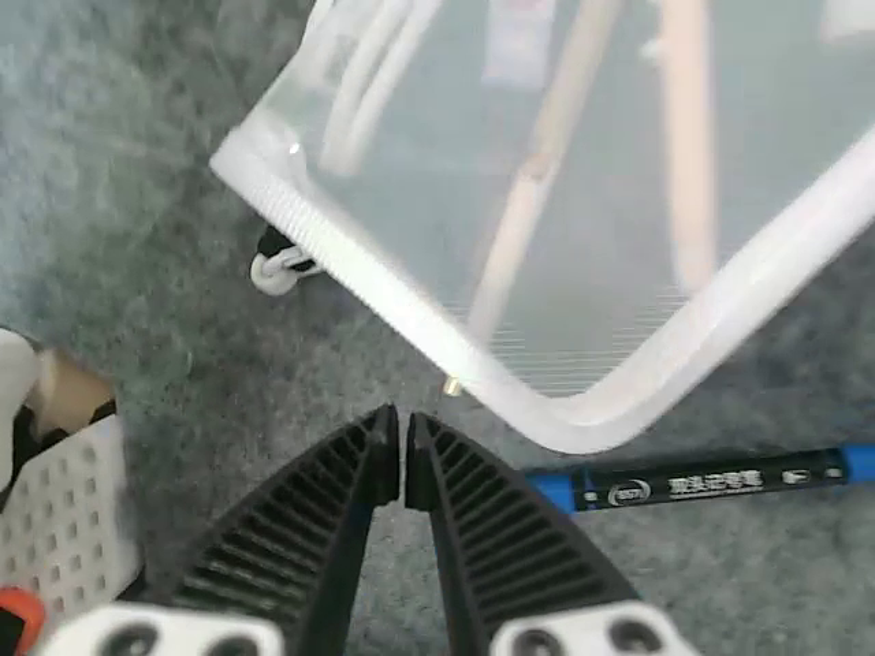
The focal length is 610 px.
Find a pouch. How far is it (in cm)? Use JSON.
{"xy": [587, 192], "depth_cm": 17.8}
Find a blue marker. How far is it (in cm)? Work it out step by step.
Pixel: (684, 481)
Opposite edges: (700, 460), (703, 498)
Apparent span = sqrt((703 - 700)^2 + (498 - 460)^2) = 38 px
Real span ≈ 1.1 cm
Depth = focal length * real span / apparent span = 610 * 1.1 / 38 = 17.7 cm
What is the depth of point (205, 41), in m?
0.185
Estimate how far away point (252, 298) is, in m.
0.195
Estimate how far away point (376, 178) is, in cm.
18.4
